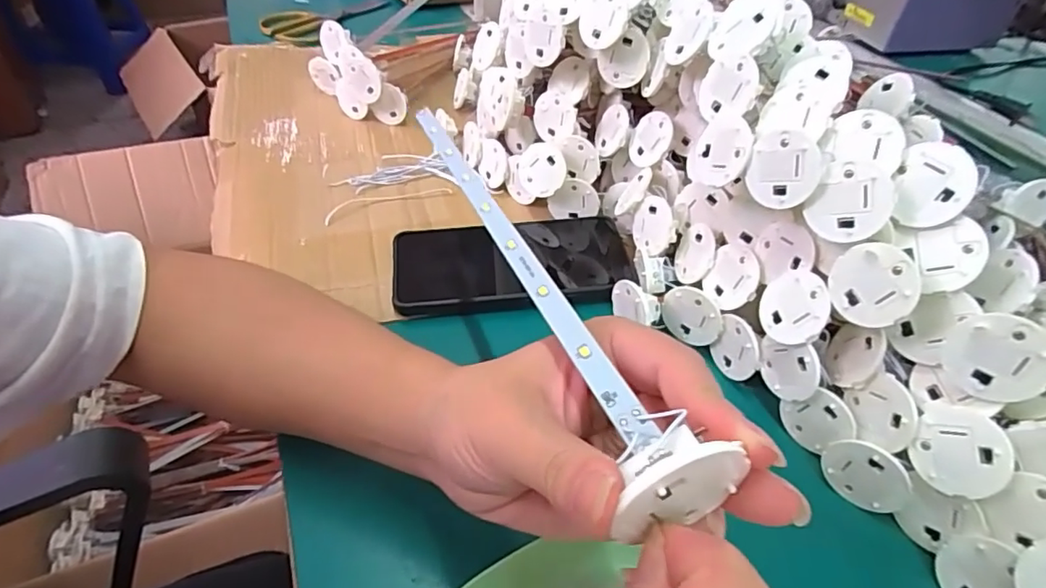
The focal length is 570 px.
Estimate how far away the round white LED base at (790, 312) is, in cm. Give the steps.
Edge pixels: (795, 269), (795, 345)
Real span ≈ 4.0 cm
Span in the image = 345 − 269 = 76 px
Depth = focal length × real span / span in the image = 570 × 4.0 / 76 = 30.0 cm
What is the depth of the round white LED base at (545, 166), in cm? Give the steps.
Edge pixels: (541, 142), (541, 198)
Real span ≈ 4.2 cm
Span in the image = 198 − 142 = 56 px
Depth = focal length × real span / span in the image = 570 × 4.2 / 56 = 42.8 cm
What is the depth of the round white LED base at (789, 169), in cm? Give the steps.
Edge pixels: (746, 169), (824, 169)
Real span ≈ 3.9 cm
Span in the image = 824 − 746 = 78 px
Depth = focal length × real span / span in the image = 570 × 3.9 / 78 = 28.5 cm
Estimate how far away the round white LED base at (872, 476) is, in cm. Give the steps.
Edge pixels: (822, 451), (910, 498)
Real span ≈ 4.9 cm
Span in the image = √((910 − 822)² + (498 − 451)²) = 100 px
Depth = focal length × real span / span in the image = 570 × 4.9 / 100 = 27.9 cm
